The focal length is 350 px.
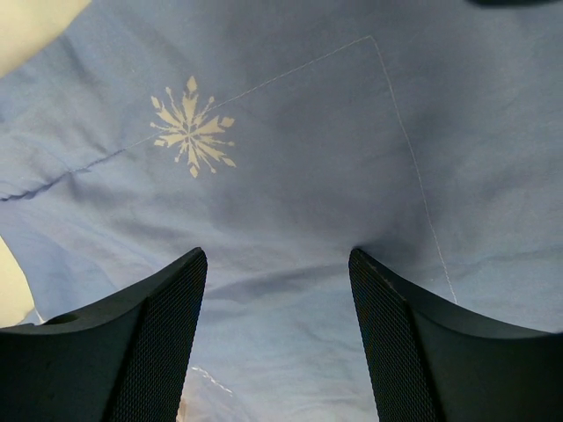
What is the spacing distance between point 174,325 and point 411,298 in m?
0.07

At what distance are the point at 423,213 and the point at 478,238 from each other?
0.02m

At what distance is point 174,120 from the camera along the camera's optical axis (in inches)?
5.25

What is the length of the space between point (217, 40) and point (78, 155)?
0.320 ft

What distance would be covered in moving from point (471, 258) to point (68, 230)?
0.682 feet

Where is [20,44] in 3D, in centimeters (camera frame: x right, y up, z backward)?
(-10.6, 6.7, -13.8)

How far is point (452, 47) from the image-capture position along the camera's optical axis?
0.09m

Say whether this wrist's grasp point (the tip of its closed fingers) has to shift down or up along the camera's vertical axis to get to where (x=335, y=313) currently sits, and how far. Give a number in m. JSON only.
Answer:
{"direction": "down", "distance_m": 0.031}

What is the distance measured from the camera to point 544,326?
0.13 meters

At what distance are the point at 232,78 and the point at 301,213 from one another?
0.06 m

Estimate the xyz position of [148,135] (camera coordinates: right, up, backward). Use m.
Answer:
(-0.056, 0.031, -0.143)

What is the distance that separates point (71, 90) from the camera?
0.14m

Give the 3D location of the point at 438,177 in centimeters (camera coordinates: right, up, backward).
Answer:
(5.0, 1.1, -10.9)

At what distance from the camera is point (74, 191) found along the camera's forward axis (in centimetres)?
17.8

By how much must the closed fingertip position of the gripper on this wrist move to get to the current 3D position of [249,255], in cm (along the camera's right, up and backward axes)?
(-1.3, -0.3, -1.3)

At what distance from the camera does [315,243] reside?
0.14m

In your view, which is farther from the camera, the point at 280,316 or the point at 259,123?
the point at 280,316

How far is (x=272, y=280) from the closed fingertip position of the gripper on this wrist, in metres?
0.02

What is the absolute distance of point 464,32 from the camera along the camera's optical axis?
0.09 meters

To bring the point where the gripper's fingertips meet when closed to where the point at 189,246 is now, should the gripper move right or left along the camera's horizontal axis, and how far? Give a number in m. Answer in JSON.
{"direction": "left", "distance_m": 0.044}

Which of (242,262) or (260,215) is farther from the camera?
(242,262)

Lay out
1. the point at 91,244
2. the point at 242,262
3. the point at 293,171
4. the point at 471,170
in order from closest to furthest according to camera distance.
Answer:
the point at 471,170 < the point at 293,171 < the point at 242,262 < the point at 91,244

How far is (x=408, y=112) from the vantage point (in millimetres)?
101

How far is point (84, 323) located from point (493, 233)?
119mm

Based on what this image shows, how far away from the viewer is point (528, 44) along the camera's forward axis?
8.2 cm

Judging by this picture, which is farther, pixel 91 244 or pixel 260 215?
pixel 91 244

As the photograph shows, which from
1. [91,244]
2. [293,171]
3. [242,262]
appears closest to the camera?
[293,171]
